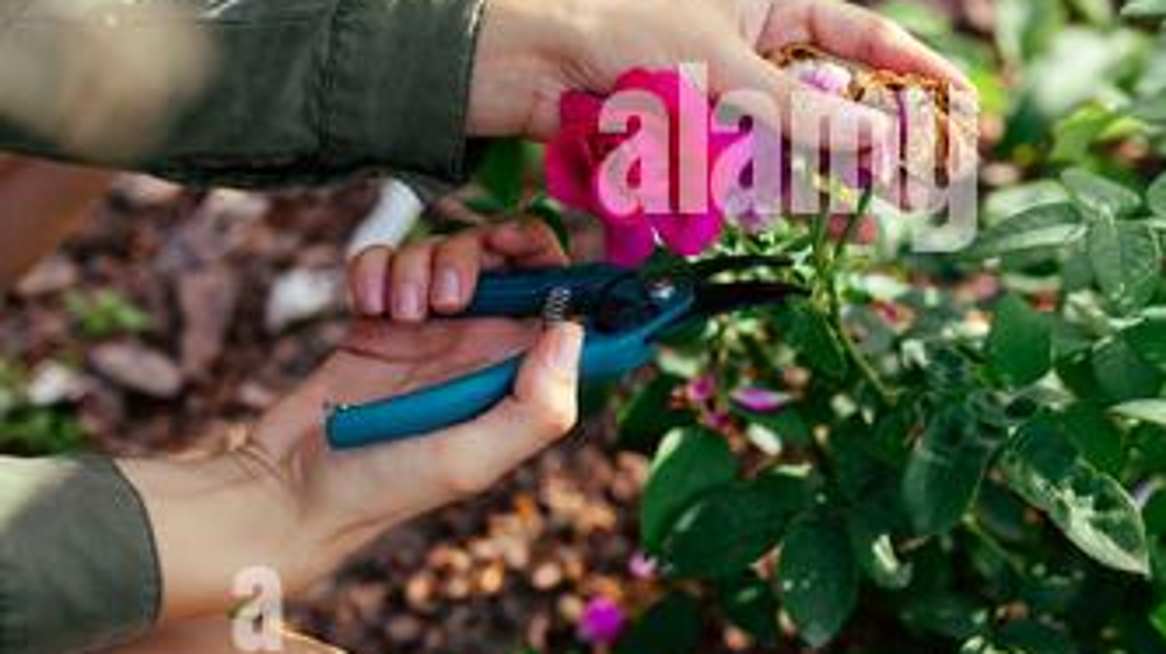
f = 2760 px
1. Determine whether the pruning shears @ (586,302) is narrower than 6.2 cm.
Yes
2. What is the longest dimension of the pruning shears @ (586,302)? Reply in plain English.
End to end, the pruning shears @ (586,302) spans about 19.1 cm.
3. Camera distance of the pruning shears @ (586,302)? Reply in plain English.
From the viewpoint of this photo, the pruning shears @ (586,302) is 108.9 cm away.
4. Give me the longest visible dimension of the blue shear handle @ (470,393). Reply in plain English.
The estimate for the length of the blue shear handle @ (470,393) is 12.5 cm.
